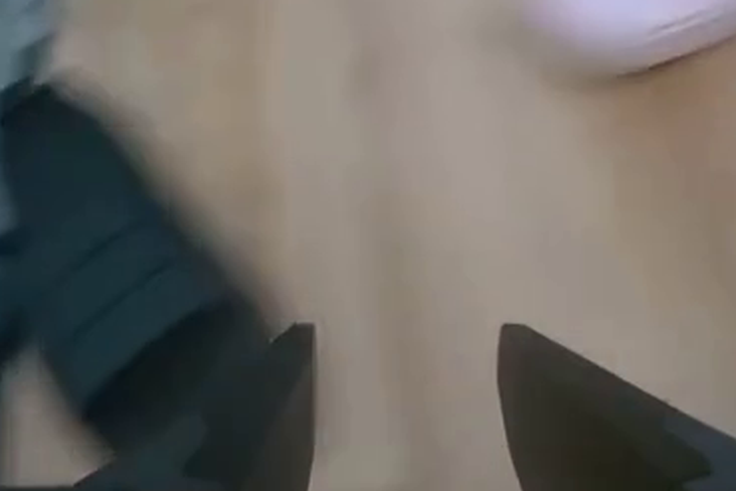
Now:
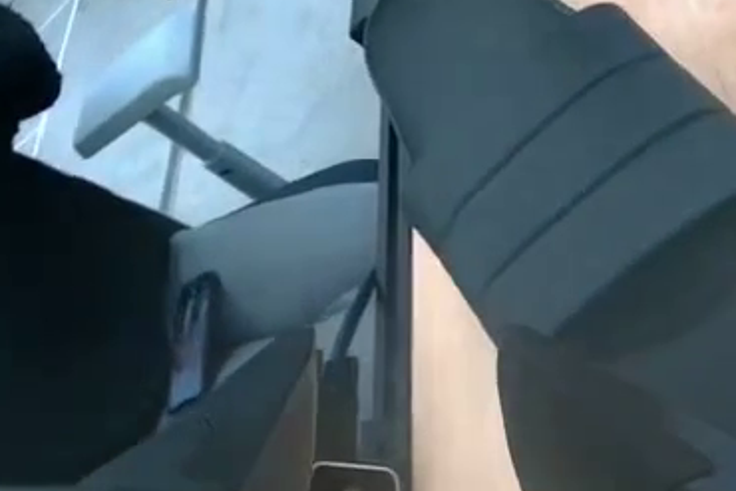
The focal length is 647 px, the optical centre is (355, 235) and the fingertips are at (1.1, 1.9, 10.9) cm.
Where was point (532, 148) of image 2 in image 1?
[97, 260]
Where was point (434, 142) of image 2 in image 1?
[38, 243]
